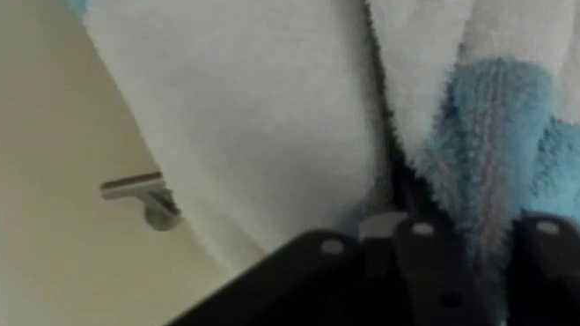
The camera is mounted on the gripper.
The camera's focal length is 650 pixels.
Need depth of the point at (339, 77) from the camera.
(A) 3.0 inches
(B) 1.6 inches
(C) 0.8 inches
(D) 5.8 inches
(D)
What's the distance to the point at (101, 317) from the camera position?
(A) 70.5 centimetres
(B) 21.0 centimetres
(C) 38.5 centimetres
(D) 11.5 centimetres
(A)
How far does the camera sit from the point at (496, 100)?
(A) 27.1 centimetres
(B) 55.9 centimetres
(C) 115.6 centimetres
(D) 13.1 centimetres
(D)
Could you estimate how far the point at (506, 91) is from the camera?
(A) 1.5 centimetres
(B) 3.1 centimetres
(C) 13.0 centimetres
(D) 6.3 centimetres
(C)
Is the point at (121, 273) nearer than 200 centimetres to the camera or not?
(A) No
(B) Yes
(B)
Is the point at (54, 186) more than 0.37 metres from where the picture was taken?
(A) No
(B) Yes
(B)
